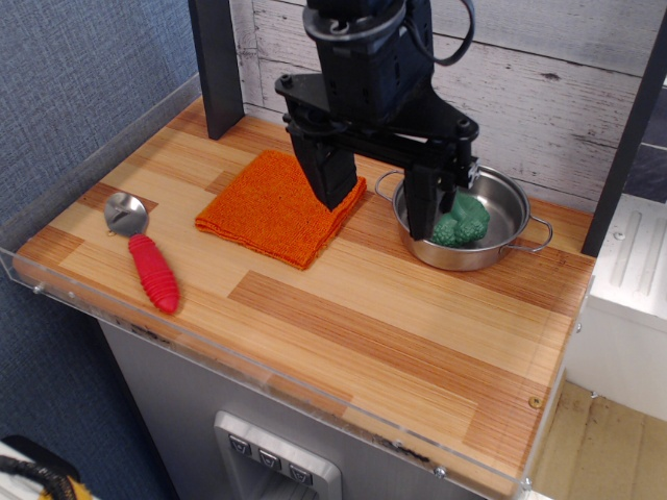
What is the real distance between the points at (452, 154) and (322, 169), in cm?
6.9
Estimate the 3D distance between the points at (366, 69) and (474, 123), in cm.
4.9
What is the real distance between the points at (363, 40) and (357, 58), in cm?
1.3
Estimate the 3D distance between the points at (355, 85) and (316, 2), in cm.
3.6
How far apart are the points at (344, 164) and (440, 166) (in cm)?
7.3
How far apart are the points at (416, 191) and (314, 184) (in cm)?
6.5
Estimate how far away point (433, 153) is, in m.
0.267
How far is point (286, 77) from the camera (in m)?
0.302
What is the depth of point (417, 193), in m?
0.278
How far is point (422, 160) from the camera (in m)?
0.268
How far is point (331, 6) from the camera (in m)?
0.235
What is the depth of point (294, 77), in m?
0.301
